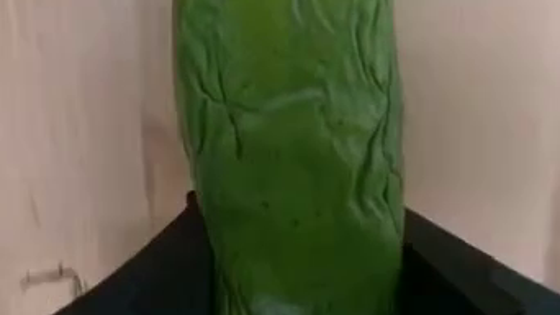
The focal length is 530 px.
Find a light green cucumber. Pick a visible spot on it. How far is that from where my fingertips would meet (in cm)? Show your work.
Where the fingertips would meet: pixel (302, 213), depth ≈ 10.9 cm
Light green cucumber: pixel (289, 69), depth ≈ 7.6 cm
Ahead = object depth - fingertip depth = 7.6 - 10.9 = -3.3 cm
Right of the fingertips ≈ -0.5 cm
Down from the fingertips ≈ -2.6 cm
Distance = √(ahead² + right² + down²) = √((-3.3)² + (-0.5)² + (-2.6)²) = 4.2 cm
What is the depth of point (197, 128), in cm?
8.0
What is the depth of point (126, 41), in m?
0.115
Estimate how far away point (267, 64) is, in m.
0.077
